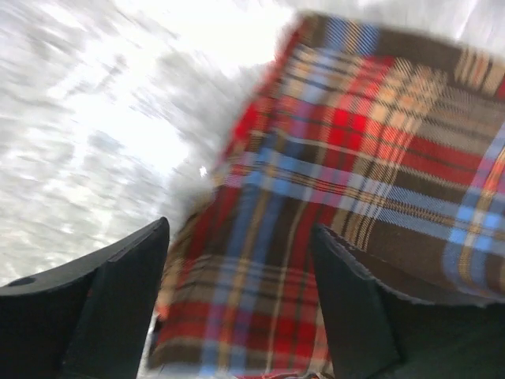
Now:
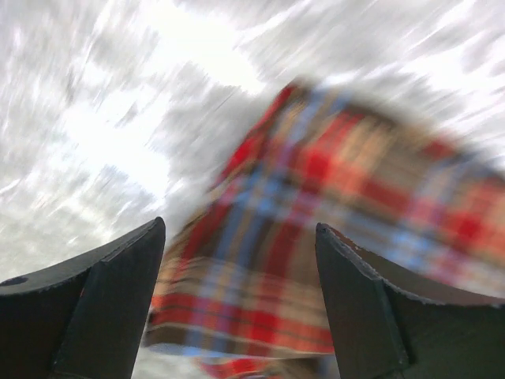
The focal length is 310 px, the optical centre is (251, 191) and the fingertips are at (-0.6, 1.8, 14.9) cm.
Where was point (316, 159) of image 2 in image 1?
[342, 121]
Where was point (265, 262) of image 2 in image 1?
[285, 256]
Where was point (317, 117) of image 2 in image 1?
[339, 65]
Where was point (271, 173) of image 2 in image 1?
[286, 143]
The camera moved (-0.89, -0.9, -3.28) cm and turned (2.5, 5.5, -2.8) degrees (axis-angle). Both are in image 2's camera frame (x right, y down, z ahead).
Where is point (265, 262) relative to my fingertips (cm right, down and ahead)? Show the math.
Same point in image 1: (285, 256)
Lens distortion: small
Without the rotation = (285, 256) rotated by (-2.5, -5.5, 2.8) degrees = (252, 271)
Shift in x = 252 − 265 = -13 px
Pixels from centre = 252 − 251 = 1 px
Depth = (focal length × move right − pixels from centre × move ahead) / shift = (310 × (-0.89) − 1 × (-3.28)) / (-13) = (-275.9 − (-3.28)) / (-13) = -272.62 / (-13) = 21.0 cm
Right of the camera = (x − centre x) × depth / focal length = (265 − 251) × 21.0 / 310 = 0.9 cm
Down from the camera = (y − centre y) × depth / focal length = (262 − 191) × 21.0 / 310 = 4.8 cm
From the fingertips = (right, down, depth) − fingertips = (0.9, 4.8, 21.0) − (-0.6, 1.8, 14.9) = (1.5, 3.0, 6.1) cm
Is that point where the fingertips would close? no
